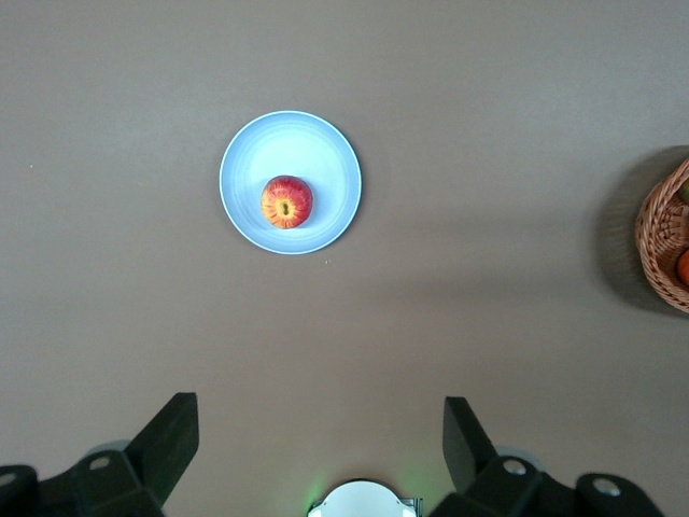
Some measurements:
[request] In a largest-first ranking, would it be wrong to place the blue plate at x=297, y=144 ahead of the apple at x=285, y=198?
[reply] No
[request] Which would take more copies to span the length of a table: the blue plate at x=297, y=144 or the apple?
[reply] The apple
